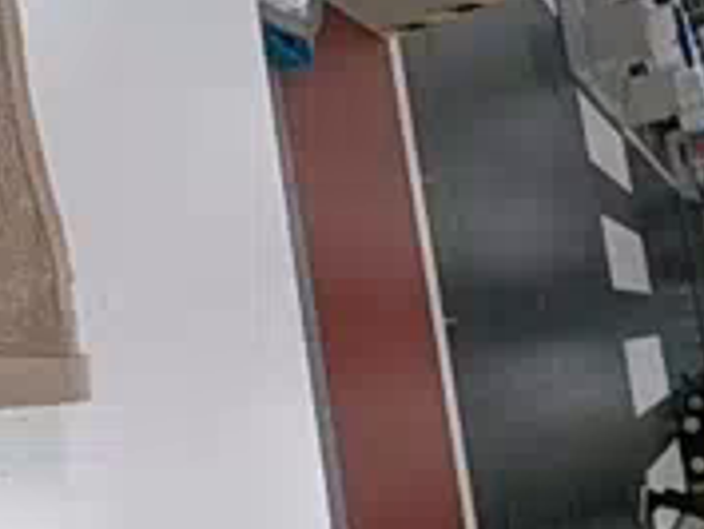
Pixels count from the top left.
- I'd like the distance from the camera to the spot at pixel x=332, y=180.
- It's 2.65 m away.
- Which is further off, the spot at pixel x=507, y=49 or the spot at pixel x=618, y=316?
- It's the spot at pixel x=618, y=316.
- If you measured straight from the spot at pixel x=654, y=375 to the spot at pixel x=344, y=228 with a ruler, what would you get?
- About 5.58 m, straight-line.
- From the camera, how far is the spot at pixel x=654, y=375?
- That's 7.49 m.
- Estimate how far the spot at pixel x=507, y=49 lies from the spot at pixel x=200, y=165 in the physical scene.
- 4.86 m
- Distance of the spot at pixel x=200, y=165 from the lens?
- About 0.43 m.
- Guess how far the spot at pixel x=546, y=499 is from the lens.
- The depth is 4.06 m.
- Please report the distance between the lens and the spot at pixel x=344, y=228.
- 2.64 m from the camera.
